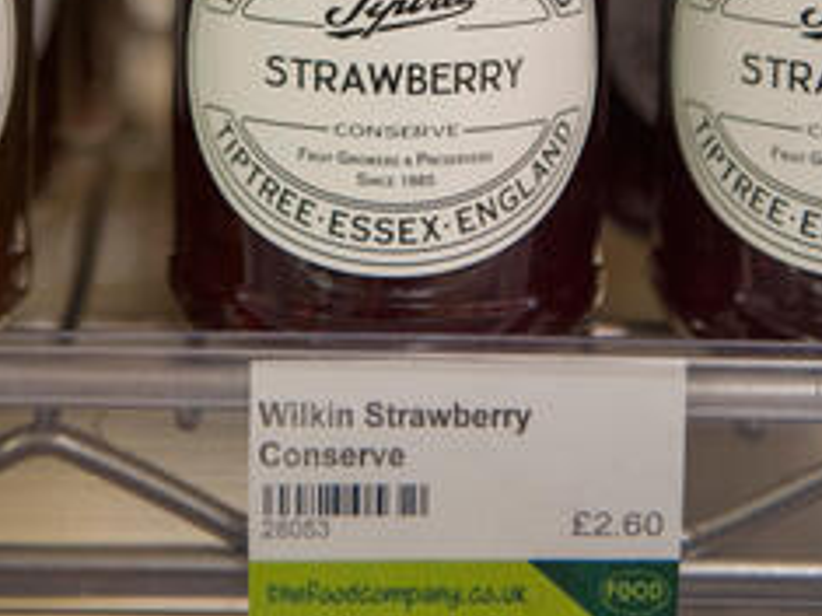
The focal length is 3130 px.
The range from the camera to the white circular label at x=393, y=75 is 48 centimeters.
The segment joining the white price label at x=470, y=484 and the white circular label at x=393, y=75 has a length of 6 centimeters.
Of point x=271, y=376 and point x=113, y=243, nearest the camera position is point x=271, y=376.
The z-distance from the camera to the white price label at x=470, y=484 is 47 centimeters.
